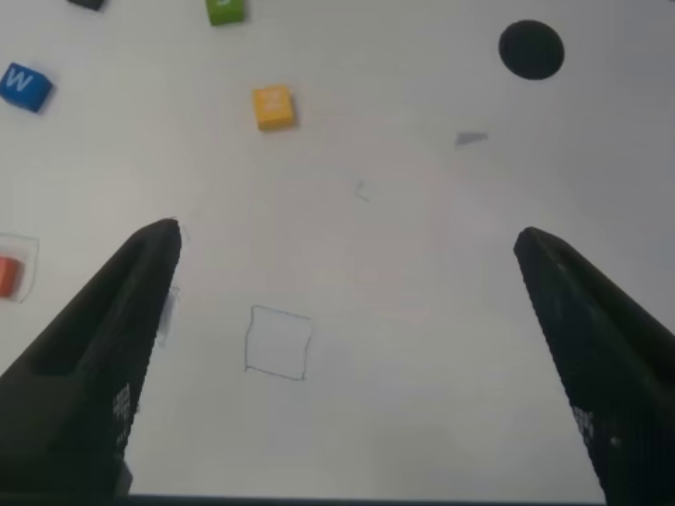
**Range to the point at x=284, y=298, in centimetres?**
35.5 centimetres

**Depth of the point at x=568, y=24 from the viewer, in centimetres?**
42.3 centimetres

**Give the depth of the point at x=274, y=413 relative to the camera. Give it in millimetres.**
338 millimetres

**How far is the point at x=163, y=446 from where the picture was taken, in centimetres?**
32.7 centimetres

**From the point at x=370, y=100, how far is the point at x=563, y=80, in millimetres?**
173 millimetres

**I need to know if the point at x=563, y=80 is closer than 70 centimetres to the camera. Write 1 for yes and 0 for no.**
1

